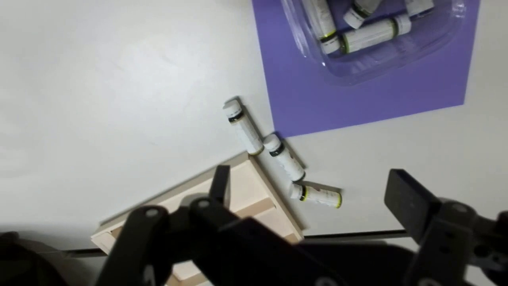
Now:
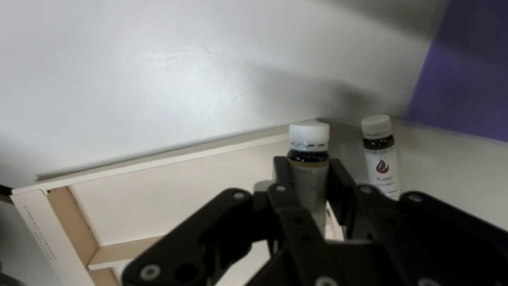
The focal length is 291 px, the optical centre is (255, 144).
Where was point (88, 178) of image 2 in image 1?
hidden
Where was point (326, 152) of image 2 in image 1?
moved
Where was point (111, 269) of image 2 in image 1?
hidden
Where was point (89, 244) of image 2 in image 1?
hidden
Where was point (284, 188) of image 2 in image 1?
on the gripper
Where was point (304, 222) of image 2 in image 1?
on the gripper
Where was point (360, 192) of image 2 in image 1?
on the gripper
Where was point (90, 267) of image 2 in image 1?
hidden
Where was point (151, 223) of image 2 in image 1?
hidden
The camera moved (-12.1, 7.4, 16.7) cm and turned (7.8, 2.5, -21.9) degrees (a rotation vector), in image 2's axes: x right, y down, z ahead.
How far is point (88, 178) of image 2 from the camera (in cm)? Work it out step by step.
Same point in image 1: hidden, so can't triangulate
Depth by eye ≈ 27.9 cm
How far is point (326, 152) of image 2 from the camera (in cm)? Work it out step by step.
Same point in image 1: it moved, so can't triangulate
Depth by eye ≈ 16.8 cm
